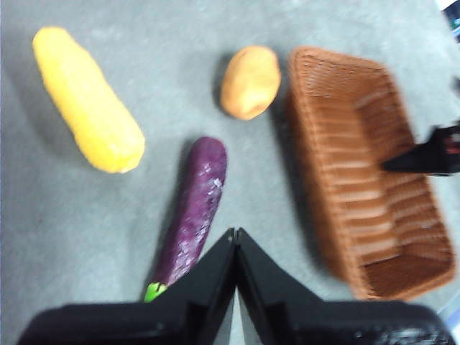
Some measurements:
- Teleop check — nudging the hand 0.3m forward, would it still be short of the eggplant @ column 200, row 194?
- no
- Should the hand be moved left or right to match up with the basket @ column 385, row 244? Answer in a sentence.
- From the hand's current position, the basket @ column 385, row 244 is to the right.
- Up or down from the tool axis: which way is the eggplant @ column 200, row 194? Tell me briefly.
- It's down.
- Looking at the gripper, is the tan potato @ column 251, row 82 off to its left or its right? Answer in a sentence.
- Relative to my fingers, the tan potato @ column 251, row 82 is on my right.
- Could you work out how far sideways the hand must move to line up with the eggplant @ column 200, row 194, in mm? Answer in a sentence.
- Centering the tool tip on the eggplant @ column 200, row 194 calls for a sideways translation of 30mm left.
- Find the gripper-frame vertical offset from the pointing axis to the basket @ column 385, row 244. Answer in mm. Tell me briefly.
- Move the gripper 154mm down.
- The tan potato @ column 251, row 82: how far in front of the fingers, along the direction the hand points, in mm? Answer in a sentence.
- The tan potato @ column 251, row 82 lies ahead of the gripper tips, along the gripper axis, by 224mm.
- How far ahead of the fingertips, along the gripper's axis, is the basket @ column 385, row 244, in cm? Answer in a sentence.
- To be level with the basket @ column 385, row 244, the gripper must still advance 23.6cm.
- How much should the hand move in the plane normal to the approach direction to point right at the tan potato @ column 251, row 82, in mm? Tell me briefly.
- Shift 17mm right and 42mm up.
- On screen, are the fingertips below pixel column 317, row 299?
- No.
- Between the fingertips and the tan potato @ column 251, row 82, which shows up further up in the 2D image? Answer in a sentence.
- In the 2D image, the tan potato @ column 251, row 82 appears further up.
